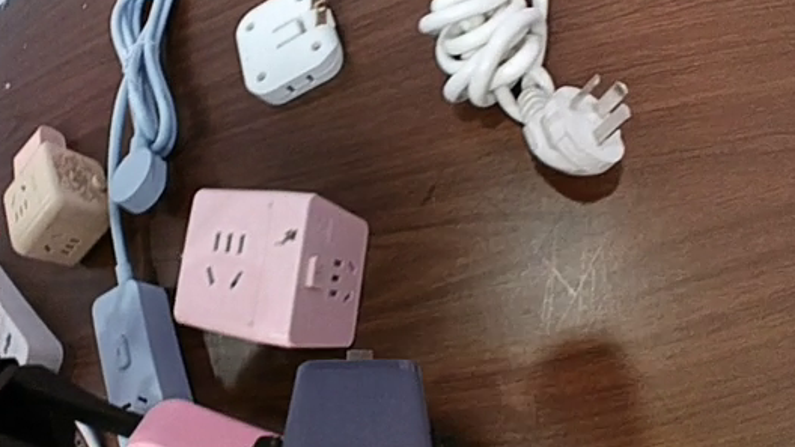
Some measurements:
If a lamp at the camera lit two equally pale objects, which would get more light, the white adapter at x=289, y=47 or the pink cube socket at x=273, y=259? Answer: the pink cube socket
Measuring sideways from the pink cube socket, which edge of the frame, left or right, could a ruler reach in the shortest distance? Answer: left
